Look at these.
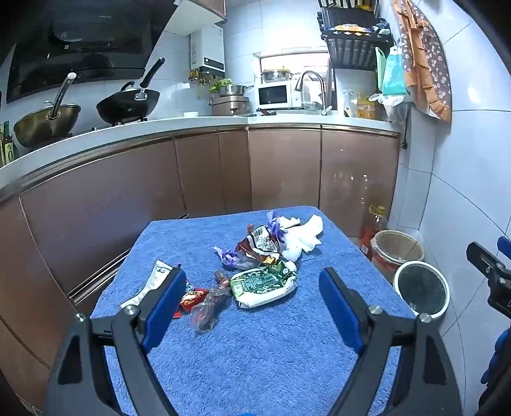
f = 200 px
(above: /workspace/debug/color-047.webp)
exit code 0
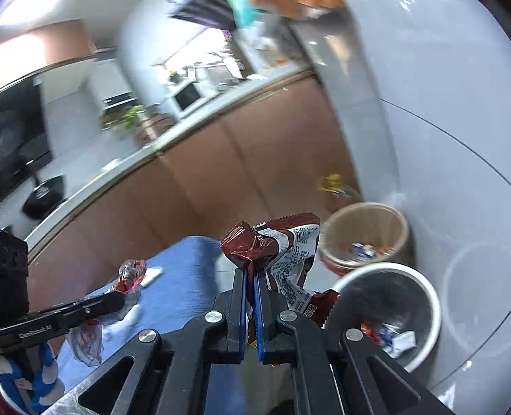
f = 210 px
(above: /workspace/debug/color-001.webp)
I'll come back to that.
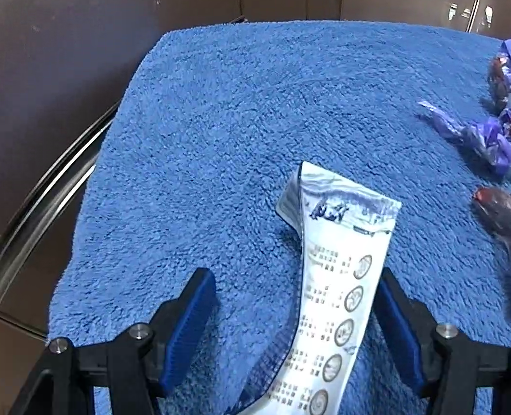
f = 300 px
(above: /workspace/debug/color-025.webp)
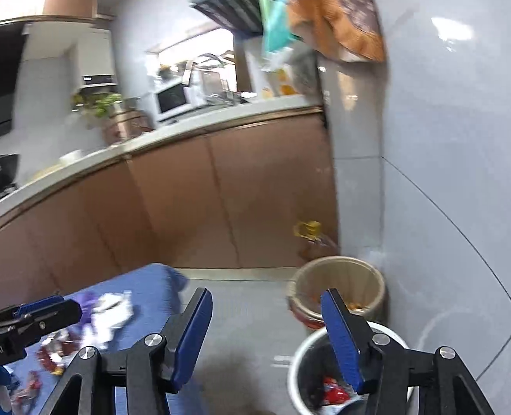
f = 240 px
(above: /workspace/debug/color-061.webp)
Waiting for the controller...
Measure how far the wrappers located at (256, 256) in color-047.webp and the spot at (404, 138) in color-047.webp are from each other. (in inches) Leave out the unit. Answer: 35.2
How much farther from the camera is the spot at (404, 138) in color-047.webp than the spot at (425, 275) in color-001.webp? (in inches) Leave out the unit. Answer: 11.8
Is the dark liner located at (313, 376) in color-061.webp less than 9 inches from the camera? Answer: no
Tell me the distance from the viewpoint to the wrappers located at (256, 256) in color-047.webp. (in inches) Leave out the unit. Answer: 14.6
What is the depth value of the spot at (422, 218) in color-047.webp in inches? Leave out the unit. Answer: 28.4
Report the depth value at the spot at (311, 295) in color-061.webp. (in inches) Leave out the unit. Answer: 28.2
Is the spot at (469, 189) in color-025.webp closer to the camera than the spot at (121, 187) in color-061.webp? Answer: yes
